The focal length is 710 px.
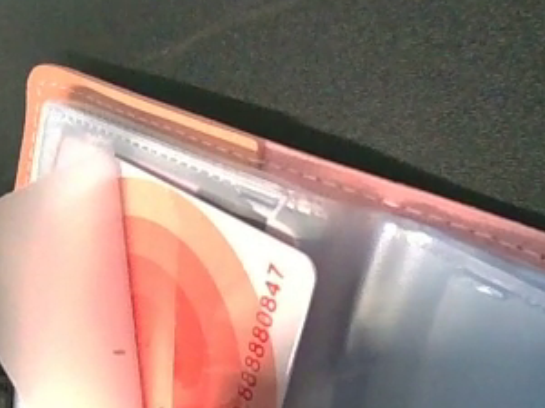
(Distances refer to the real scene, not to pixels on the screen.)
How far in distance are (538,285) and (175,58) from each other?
68 millimetres

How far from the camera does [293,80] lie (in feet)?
0.340

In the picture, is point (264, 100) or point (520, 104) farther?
point (264, 100)

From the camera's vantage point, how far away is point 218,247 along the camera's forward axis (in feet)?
0.314

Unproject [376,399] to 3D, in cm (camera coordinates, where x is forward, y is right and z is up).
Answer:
(8.7, 1.3, -2.4)

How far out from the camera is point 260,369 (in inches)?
3.68

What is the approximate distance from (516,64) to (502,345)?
32mm

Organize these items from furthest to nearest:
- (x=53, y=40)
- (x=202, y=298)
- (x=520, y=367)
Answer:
1. (x=53, y=40)
2. (x=202, y=298)
3. (x=520, y=367)

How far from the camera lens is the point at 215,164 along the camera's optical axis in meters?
0.099

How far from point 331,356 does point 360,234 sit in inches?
0.62

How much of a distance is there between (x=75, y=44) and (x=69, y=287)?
0.051 meters

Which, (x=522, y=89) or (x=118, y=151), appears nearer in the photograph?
(x=522, y=89)

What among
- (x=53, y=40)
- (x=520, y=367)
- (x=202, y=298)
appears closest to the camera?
(x=520, y=367)

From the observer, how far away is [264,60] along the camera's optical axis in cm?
10.6

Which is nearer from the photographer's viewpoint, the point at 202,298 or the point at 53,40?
the point at 202,298

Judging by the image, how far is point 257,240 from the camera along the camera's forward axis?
92mm

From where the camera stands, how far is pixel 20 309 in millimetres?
109

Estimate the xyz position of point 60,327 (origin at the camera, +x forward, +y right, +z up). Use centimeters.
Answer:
(11.0, -3.3, -1.9)

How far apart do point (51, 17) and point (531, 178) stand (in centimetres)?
9.7

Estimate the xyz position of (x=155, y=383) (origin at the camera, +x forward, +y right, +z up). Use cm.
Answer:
(10.6, -1.8, -2.7)

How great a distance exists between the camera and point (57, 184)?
0.106 meters

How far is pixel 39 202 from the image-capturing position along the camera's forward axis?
0.105 m
